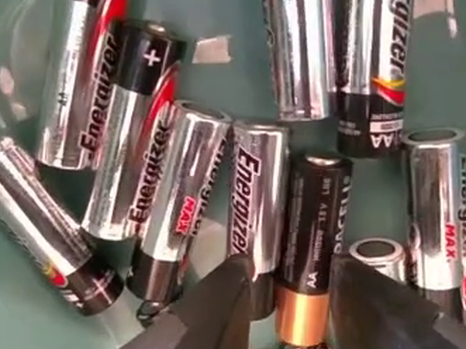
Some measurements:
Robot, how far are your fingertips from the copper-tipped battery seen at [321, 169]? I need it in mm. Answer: It's 28mm.
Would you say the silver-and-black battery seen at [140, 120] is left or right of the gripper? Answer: Left.
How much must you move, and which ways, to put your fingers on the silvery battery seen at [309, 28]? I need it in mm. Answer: 1mm to the right, 56mm up and 0mm back in the hand's frame.
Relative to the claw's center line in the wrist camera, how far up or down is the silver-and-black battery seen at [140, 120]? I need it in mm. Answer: A correction of 37mm up.
